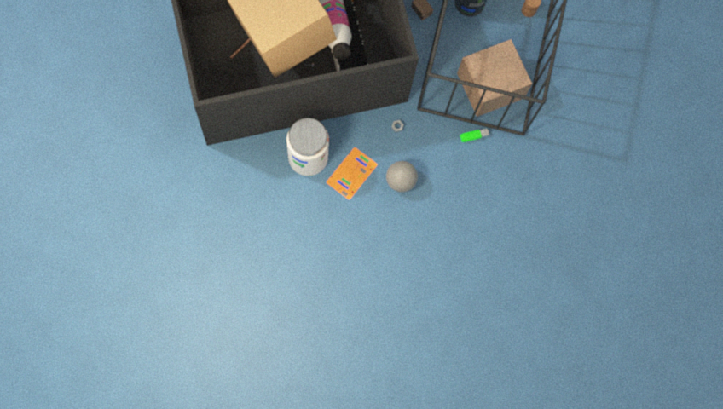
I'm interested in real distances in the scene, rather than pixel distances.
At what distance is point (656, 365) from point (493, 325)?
0.297 meters

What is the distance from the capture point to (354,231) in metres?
1.974

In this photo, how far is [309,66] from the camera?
2042 millimetres

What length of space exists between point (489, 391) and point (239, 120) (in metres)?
0.645

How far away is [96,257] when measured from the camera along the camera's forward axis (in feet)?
6.372

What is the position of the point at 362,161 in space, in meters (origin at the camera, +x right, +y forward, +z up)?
(0.002, 2.005, 0.079)

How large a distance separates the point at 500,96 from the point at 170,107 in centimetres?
60.3

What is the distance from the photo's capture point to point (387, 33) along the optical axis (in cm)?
204.0

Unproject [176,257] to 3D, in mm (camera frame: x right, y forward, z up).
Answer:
(-330, 1948, -95)

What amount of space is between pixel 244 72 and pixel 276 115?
15.3 cm

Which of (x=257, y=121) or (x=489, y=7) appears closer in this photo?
(x=257, y=121)

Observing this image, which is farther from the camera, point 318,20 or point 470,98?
point 470,98

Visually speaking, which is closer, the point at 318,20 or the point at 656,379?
the point at 318,20

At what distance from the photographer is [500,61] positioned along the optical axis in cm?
197.6

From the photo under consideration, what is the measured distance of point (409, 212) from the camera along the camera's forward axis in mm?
1986

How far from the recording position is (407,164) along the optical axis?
1.955 meters

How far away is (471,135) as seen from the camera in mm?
2013

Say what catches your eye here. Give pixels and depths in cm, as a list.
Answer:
- block [422,8]: 205.5 cm
- cylinder [530,8]: 204.9 cm
